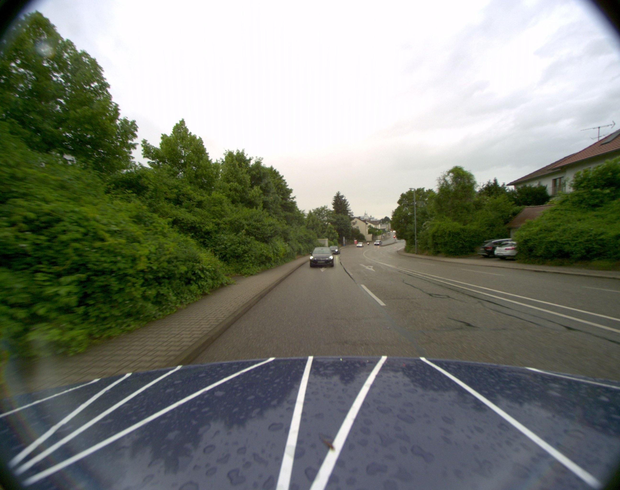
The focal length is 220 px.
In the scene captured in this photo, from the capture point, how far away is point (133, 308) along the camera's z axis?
387 cm

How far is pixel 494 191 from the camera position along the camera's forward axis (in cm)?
3168

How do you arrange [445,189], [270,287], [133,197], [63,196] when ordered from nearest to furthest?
[63,196], [270,287], [133,197], [445,189]

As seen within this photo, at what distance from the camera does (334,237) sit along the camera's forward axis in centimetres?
6656

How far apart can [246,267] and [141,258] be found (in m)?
7.28

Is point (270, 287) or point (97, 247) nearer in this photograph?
point (97, 247)

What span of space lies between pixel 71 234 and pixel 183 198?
1090 centimetres

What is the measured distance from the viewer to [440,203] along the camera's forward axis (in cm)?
2697

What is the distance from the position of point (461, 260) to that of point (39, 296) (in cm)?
2624

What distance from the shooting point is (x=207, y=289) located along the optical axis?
6951 millimetres

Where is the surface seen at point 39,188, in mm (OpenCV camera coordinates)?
(-4620, -1002, 3695)

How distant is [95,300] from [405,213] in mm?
49259

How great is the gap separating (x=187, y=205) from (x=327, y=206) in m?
68.3

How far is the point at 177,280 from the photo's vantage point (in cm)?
523

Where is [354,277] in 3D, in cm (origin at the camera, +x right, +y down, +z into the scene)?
(231, 161, 1153)

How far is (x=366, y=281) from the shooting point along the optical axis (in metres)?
10.0

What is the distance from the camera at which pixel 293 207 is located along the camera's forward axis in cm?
4129

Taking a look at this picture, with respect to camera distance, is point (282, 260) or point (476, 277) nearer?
point (476, 277)

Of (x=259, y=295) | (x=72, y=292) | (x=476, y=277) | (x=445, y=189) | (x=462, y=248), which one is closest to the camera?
(x=72, y=292)

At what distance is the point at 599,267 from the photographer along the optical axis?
10331 mm

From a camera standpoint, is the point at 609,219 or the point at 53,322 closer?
the point at 53,322

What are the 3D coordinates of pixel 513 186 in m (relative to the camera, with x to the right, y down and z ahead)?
(29.24, -8.89, 31.51)

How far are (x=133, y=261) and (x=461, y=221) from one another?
30362 millimetres
